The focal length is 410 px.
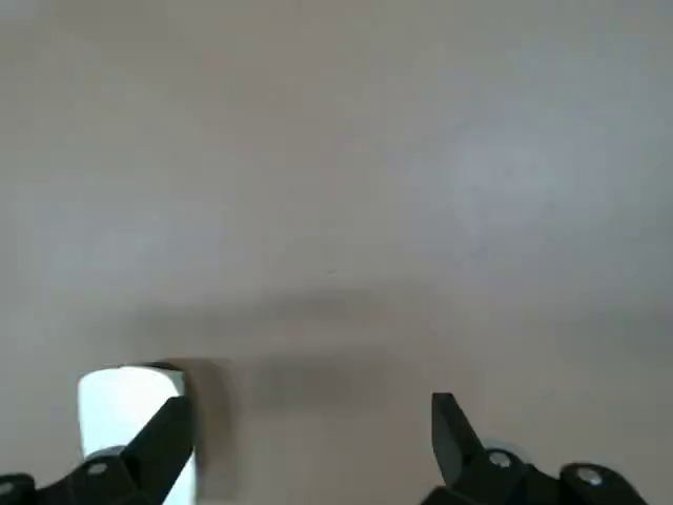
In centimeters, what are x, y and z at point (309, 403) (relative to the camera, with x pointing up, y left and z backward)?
(-14.2, 2.7, -38.8)

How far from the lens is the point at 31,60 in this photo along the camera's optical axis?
0.429m

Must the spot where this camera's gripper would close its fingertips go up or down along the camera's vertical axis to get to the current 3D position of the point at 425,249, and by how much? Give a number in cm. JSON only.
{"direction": "up", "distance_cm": 5.9}

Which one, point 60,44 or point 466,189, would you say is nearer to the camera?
point 466,189

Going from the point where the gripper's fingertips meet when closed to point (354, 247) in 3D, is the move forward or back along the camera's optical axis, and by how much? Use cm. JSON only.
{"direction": "forward", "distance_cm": 21.8}

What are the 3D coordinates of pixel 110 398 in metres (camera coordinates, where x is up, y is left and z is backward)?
(-0.133, 0.210, -0.374)

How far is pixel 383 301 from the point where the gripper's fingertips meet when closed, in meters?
0.221

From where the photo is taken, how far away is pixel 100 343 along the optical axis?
428 mm

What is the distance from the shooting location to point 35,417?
0.447 meters

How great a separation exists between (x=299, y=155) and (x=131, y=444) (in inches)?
12.06

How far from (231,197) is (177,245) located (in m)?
0.076

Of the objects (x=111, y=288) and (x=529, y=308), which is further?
(x=111, y=288)

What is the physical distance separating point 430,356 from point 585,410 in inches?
5.34

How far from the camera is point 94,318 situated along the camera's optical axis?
428 mm

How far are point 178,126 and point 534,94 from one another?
329 millimetres

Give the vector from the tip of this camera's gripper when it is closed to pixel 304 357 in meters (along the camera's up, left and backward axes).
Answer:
(-0.043, 0.023, -0.232)

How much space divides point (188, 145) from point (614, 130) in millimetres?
380

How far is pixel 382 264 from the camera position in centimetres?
37.0

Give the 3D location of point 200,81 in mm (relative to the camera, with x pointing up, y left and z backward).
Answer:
(168, 134, -394)

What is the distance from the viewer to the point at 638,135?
0.328 m

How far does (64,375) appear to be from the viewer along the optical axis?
0.437 meters

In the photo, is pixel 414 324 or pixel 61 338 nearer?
pixel 414 324

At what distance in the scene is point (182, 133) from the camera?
400 millimetres

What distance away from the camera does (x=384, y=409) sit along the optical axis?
0.375m

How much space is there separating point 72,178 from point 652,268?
1.814 ft
